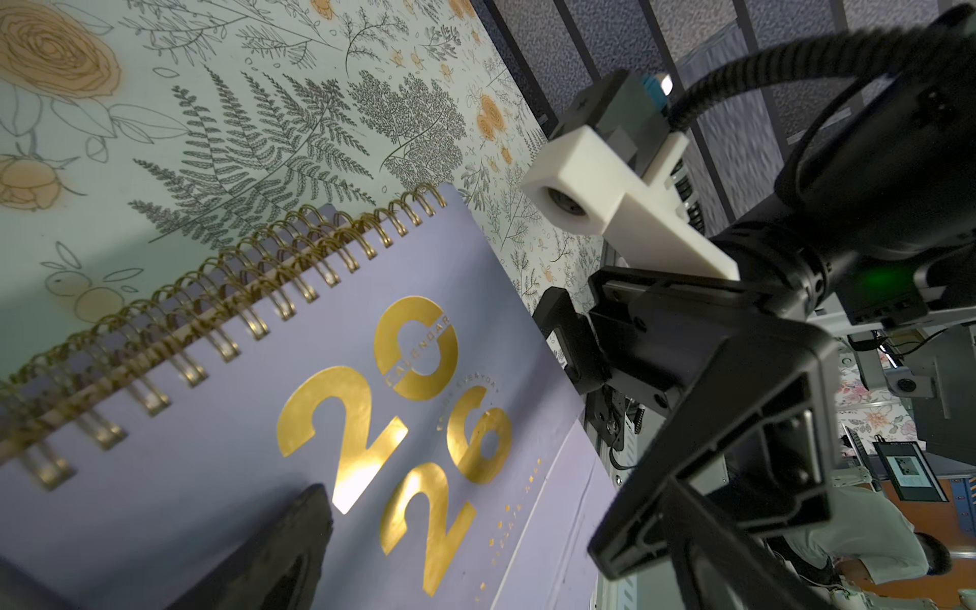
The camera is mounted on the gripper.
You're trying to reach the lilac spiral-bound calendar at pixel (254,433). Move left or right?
Left
